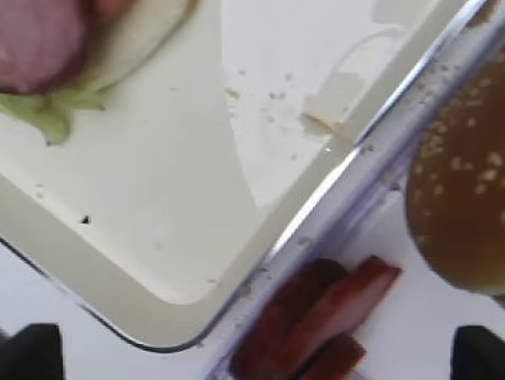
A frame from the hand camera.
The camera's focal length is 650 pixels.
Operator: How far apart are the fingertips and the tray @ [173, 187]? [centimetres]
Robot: The gap is 16.5 cm.
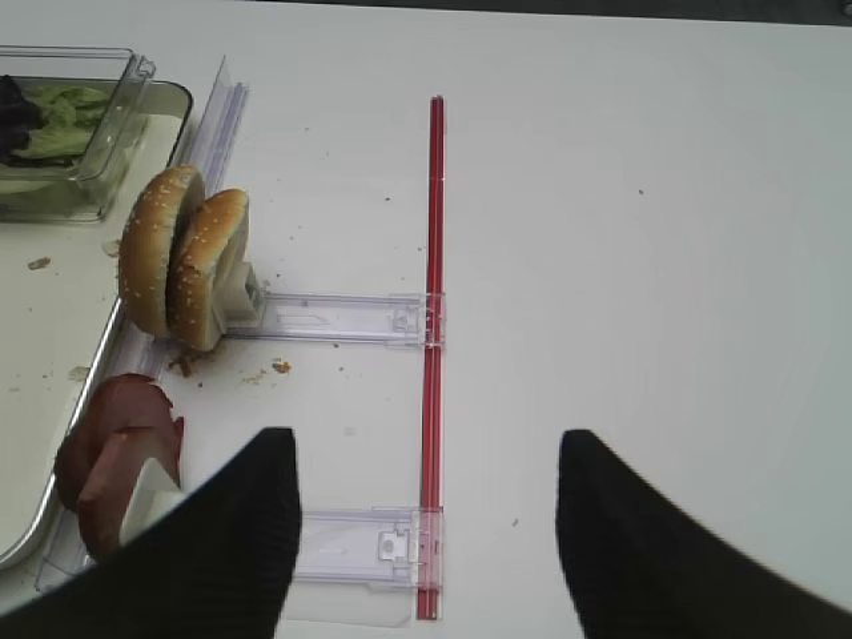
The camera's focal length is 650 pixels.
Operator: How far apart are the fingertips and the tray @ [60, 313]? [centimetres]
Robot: The gap is 36.1 cm.
